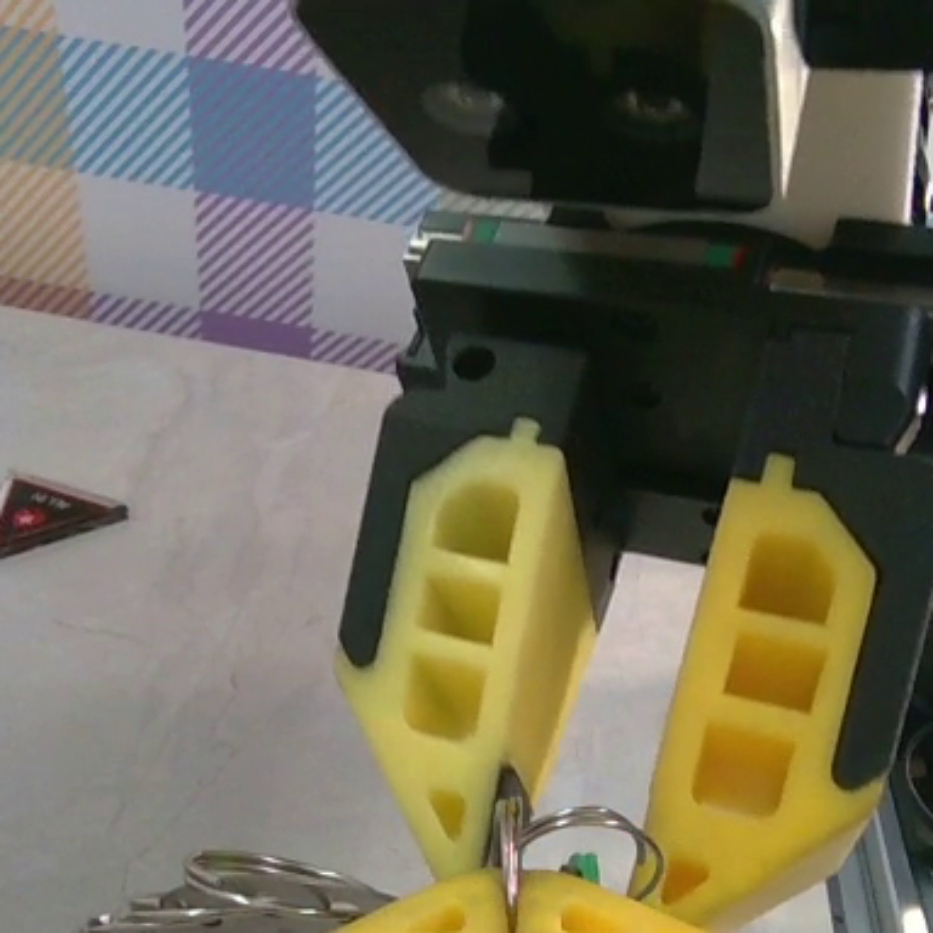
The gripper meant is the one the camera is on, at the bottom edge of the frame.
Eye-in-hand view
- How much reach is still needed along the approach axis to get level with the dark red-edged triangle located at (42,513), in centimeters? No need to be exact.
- Around 36 cm forward.
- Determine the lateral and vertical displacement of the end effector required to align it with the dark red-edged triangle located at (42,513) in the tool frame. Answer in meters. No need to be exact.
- The sideways and vertical offset from the gripper's axis to the dark red-edged triangle located at (42,513) is 0.23 m to the left and 0.11 m down.
